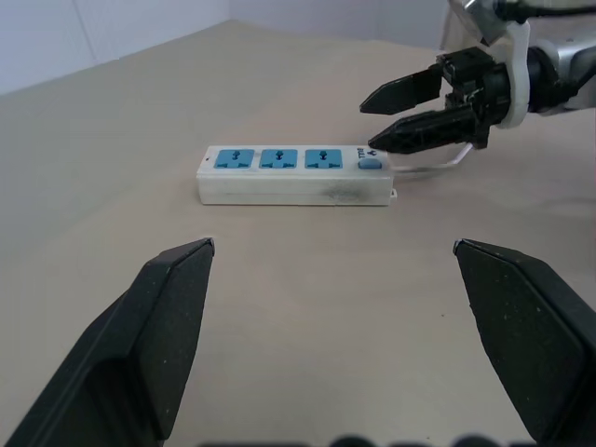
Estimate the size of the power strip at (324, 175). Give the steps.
Real size ≈ 17.2 cm
Opposite edges: (197, 175), (393, 175)
Apparent size = 393 − 197 = 196 px
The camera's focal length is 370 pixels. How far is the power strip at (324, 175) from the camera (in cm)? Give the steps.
Depth = focal length × real size / apparent size = 370 × 17.2 / 196 = 32.5 cm
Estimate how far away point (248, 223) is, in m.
0.323
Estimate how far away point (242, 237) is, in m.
0.309
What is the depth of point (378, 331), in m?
0.237
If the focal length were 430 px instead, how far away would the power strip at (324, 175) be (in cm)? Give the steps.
Depth = focal length × real size / apparent size = 430 × 17.2 / 196 = 37.7 cm
